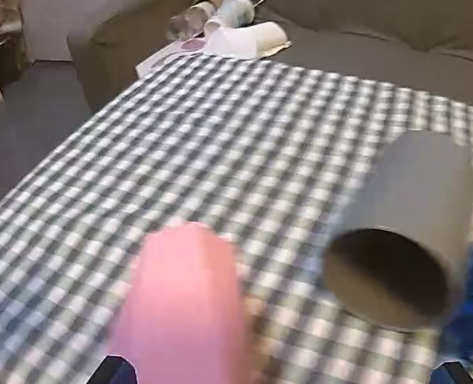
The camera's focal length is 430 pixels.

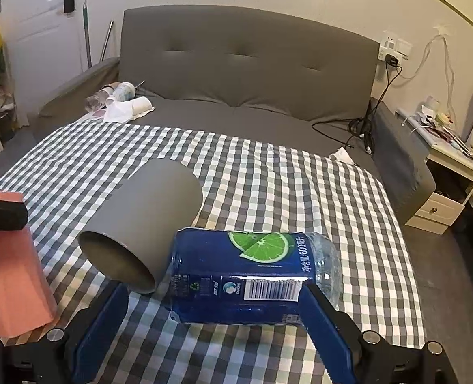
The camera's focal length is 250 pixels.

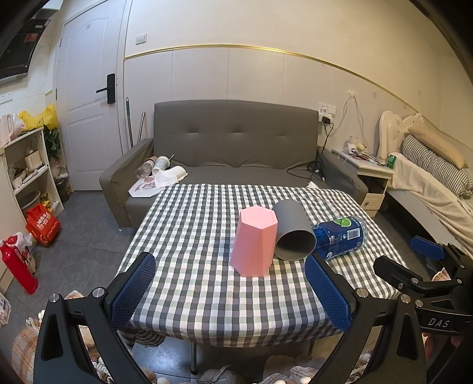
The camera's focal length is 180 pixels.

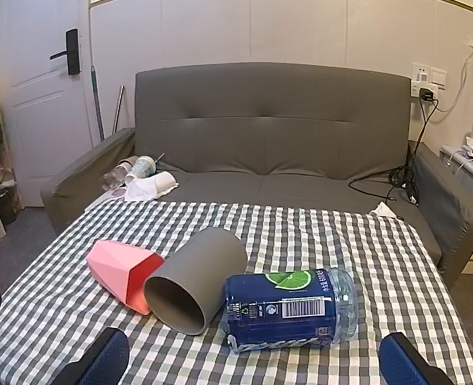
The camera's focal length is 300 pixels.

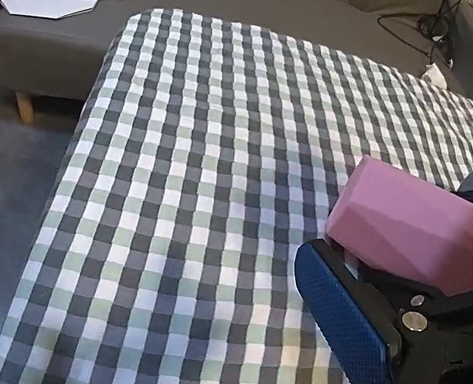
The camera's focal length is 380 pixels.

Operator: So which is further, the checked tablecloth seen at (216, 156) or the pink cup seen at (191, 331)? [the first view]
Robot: The checked tablecloth.
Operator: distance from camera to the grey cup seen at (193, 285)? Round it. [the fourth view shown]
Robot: Approximately 24 cm.
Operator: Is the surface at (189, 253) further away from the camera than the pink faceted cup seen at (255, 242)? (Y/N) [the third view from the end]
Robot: Y.
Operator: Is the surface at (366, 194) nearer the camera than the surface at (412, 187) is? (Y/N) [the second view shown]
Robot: Y.
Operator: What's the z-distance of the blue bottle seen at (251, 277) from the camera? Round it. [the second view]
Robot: Approximately 14 cm.
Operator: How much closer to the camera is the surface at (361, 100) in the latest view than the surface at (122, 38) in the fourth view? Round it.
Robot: 93 cm.
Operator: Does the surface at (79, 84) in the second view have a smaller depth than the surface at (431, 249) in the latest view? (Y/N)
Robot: N.
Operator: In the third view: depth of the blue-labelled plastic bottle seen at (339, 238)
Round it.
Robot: Approximately 26 cm.
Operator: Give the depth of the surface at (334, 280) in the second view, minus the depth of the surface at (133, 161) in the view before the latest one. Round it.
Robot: -108 cm.
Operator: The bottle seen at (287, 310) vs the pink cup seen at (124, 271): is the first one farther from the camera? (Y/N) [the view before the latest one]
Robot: N.
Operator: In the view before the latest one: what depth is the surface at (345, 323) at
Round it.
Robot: Approximately 22 cm.
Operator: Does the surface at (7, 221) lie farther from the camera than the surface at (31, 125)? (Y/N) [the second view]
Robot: N.
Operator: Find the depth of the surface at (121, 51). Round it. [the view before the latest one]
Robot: Approximately 128 cm.
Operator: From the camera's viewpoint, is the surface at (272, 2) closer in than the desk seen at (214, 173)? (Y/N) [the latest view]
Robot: N.
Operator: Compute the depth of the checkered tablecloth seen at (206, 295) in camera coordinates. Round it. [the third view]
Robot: Approximately 23 cm.
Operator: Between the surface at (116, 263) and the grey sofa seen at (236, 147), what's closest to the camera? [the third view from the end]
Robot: The surface at (116, 263).
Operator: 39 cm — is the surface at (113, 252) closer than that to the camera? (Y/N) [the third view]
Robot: N.
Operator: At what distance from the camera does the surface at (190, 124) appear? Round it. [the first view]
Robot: Approximately 37 cm.
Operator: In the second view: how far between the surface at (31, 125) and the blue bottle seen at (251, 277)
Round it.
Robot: Approximately 97 cm.
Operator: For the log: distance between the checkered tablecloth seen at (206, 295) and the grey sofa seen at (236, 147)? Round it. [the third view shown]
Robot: Approximately 107 cm.
